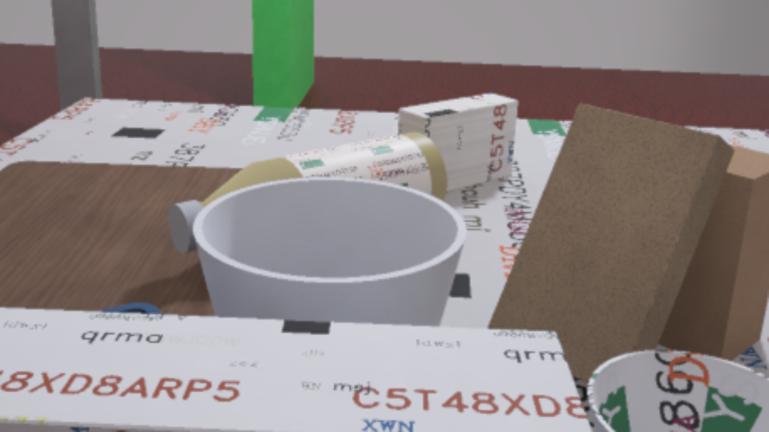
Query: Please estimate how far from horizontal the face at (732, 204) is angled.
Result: 90 degrees
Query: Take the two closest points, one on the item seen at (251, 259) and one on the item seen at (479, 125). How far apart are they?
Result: 158 mm
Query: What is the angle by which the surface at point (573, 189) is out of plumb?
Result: 29 degrees
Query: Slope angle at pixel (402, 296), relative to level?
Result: 79 degrees
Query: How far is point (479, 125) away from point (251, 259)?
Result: 269 mm
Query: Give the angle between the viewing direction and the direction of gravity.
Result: 68 degrees
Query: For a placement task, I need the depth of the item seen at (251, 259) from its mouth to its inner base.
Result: 64 mm
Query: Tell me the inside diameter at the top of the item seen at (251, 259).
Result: 128 mm
